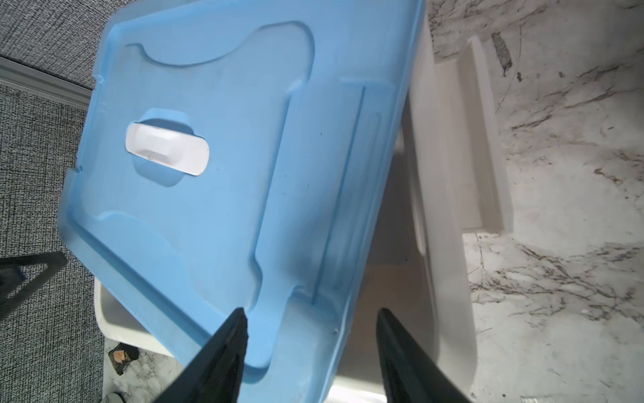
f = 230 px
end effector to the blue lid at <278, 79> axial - 8.0 cm.
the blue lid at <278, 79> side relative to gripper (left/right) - Left.
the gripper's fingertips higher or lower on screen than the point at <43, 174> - Lower.
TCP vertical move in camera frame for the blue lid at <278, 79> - Up.
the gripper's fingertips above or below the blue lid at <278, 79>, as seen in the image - Below.
